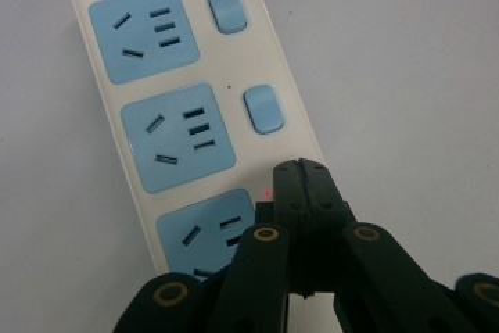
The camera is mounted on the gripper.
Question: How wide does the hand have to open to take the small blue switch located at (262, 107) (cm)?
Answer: Best guess: 1.2 centimeters.

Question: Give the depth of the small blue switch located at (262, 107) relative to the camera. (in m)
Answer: Looks like 0.115 meters.

